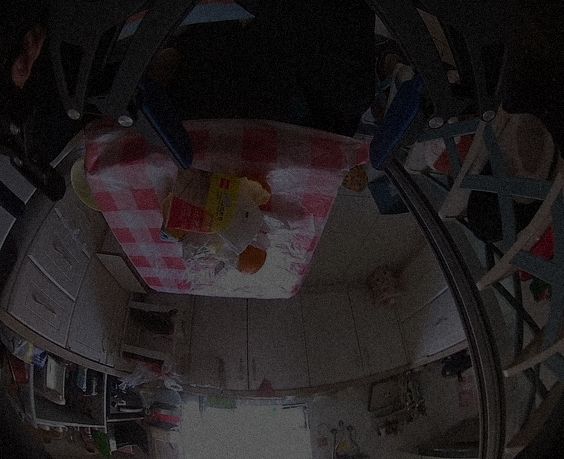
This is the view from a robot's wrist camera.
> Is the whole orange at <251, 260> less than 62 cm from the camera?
Yes.
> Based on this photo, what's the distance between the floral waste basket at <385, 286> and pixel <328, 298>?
41.8 cm.
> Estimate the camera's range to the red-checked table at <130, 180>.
31.3 cm.
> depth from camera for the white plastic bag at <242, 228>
34.8 cm.
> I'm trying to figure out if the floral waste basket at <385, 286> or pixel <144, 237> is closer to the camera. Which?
Pixel <144, 237>.
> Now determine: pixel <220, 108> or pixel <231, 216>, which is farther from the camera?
Pixel <220, 108>.
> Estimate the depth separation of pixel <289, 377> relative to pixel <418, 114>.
103.1 cm.
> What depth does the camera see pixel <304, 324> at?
133.7 cm.
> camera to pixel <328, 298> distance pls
148.4 cm.
